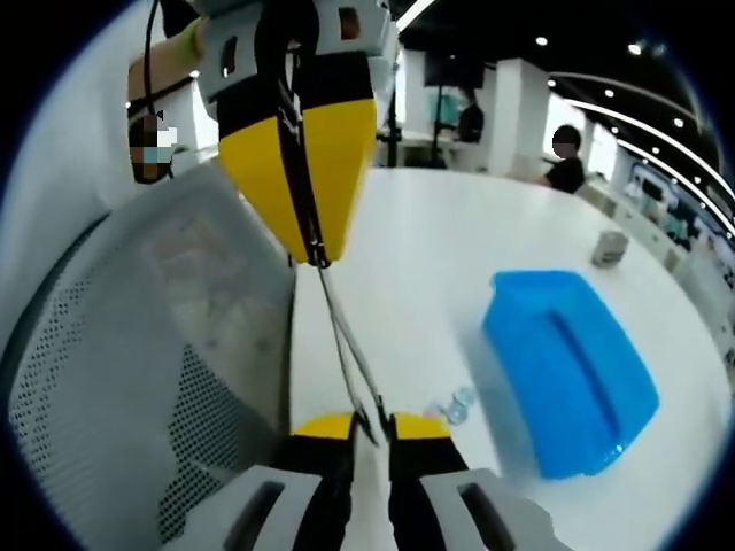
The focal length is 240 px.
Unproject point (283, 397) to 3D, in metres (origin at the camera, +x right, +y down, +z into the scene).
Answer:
(-0.077, 0.092, 0.189)

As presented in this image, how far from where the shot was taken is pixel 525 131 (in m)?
2.428

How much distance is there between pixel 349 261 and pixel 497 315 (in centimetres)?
17.3

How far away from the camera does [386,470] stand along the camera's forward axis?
0.390 ft

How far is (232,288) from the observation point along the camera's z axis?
181mm

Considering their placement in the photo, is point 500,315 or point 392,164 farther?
point 392,164

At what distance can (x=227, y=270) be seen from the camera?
179 millimetres

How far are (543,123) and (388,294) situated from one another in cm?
422.8

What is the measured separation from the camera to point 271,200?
0.195 feet

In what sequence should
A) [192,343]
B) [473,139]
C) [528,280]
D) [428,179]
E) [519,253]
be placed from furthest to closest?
[473,139]
[428,179]
[519,253]
[528,280]
[192,343]

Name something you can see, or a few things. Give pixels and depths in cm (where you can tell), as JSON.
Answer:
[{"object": "thin metal tweezers", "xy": [354, 348], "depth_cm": 18.3}, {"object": "blue container", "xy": [569, 385]}]

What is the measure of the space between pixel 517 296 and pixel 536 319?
47 mm

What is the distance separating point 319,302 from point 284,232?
168mm

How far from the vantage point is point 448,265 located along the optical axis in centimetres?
27.9

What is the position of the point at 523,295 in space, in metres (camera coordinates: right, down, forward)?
(0.140, 0.003, 0.193)

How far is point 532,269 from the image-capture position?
282 millimetres

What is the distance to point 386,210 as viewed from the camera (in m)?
0.400

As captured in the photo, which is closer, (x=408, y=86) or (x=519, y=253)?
(x=519, y=253)
